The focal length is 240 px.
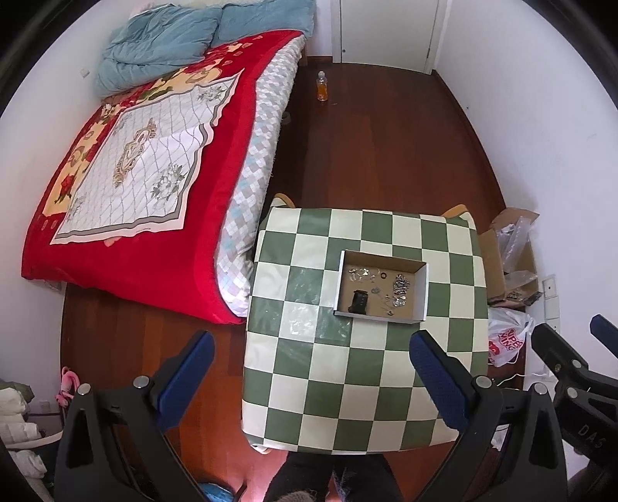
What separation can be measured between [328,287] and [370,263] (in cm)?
10.5

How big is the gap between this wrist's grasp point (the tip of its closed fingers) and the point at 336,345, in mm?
369

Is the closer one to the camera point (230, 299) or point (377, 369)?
point (377, 369)

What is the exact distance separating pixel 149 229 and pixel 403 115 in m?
1.573

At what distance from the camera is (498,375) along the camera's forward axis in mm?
738

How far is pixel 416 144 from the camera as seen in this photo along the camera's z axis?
1.183m

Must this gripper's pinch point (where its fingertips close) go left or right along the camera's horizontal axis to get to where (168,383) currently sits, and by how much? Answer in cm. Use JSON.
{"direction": "left", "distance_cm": 5.4}

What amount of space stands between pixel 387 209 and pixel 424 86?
142.6 centimetres

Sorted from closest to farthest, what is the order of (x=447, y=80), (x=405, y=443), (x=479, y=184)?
(x=405, y=443) → (x=479, y=184) → (x=447, y=80)

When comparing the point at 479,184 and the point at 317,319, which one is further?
the point at 479,184

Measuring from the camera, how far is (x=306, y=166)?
115.8 centimetres

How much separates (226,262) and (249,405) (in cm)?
32.9

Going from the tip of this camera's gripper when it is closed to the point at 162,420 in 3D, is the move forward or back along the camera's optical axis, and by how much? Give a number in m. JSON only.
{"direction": "back", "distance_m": 0.073}

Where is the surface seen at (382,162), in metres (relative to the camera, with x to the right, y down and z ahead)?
(0.380, -0.533, 1.144)

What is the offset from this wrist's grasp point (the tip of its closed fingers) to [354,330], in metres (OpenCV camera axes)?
(0.091, 0.108, 0.346)

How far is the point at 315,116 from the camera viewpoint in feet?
4.253

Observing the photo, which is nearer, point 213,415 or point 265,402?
point 265,402

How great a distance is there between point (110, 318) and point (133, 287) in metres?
0.790

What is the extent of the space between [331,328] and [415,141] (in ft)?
4.152

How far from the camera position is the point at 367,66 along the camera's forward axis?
154.1 centimetres

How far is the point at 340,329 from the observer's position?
47.9 centimetres

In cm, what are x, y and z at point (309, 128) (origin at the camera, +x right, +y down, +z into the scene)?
(-1.0, -80.7, 126.1)

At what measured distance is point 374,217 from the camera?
0.554m

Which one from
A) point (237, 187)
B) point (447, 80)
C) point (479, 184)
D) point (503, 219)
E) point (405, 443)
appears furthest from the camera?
point (447, 80)

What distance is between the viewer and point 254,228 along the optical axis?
599 mm

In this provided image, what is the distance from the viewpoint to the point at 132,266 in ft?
1.663

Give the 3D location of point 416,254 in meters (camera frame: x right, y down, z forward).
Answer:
(0.248, -0.018, 0.519)
